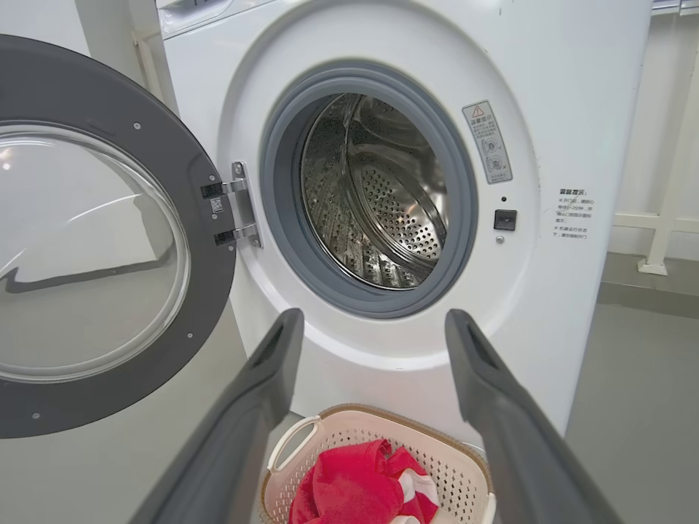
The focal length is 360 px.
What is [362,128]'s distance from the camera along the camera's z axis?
34.48 inches

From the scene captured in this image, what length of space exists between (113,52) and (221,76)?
1.478 meters

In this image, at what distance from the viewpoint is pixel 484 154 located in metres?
0.390

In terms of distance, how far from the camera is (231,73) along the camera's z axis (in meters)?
0.527

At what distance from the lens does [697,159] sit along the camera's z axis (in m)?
1.035

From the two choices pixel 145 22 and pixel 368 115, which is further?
pixel 145 22

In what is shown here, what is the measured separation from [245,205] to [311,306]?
20.7cm

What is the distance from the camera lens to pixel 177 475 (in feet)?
0.196

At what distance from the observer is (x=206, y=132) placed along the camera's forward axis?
598 millimetres

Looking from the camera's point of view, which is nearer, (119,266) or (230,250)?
(119,266)

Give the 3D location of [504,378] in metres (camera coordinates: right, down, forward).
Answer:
(0.035, 0.026, 0.077)

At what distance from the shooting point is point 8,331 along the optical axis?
420 mm

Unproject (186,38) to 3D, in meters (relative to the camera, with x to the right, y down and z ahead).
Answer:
(-0.242, -0.331, 0.556)

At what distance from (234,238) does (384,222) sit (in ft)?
1.399

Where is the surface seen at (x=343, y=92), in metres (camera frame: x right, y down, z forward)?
(-0.009, -0.218, 0.478)

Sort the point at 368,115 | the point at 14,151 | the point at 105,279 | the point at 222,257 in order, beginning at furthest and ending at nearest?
1. the point at 368,115
2. the point at 222,257
3. the point at 105,279
4. the point at 14,151

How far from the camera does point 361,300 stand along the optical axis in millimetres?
569

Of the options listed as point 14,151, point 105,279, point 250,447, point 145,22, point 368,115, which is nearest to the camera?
point 250,447

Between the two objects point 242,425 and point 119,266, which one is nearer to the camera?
point 242,425

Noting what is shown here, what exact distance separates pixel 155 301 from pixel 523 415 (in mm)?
570

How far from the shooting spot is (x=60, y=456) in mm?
762

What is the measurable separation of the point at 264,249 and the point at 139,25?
162.1cm

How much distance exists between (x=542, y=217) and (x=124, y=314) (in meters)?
0.550
